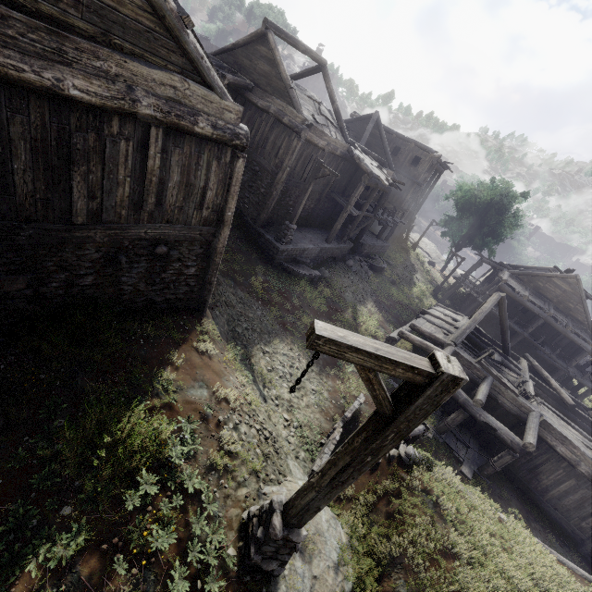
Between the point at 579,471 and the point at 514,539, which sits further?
the point at 579,471

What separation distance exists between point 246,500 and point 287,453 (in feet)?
9.69

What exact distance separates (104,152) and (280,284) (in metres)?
11.2

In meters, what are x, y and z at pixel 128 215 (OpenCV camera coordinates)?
(-3.48, -1.66, 6.13)

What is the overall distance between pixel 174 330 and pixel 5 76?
561cm

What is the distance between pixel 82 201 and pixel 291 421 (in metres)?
8.65

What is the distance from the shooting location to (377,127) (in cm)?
2619

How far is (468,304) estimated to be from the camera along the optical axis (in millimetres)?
30891

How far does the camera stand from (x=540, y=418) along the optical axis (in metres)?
13.9

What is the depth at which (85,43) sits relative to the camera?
13.9ft

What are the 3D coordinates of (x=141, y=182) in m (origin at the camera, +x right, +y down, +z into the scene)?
(-3.07, -2.26, 5.90)

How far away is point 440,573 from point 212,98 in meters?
10.2

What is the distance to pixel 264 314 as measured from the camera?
13.6 meters

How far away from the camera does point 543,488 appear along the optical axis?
13820 mm

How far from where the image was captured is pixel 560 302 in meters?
27.6

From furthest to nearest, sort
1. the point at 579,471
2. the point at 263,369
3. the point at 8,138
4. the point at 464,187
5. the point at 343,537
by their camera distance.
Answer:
the point at 464,187
the point at 579,471
the point at 263,369
the point at 343,537
the point at 8,138

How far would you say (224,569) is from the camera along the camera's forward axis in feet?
15.1

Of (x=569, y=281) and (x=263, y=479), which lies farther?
(x=569, y=281)

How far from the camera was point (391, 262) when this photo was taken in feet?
95.9

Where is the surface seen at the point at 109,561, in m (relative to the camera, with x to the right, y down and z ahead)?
(-2.61, 3.71, 4.14)

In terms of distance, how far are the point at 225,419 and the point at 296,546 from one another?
2936 millimetres

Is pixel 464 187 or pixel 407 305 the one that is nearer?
pixel 407 305

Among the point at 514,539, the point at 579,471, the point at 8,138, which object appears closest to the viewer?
the point at 8,138
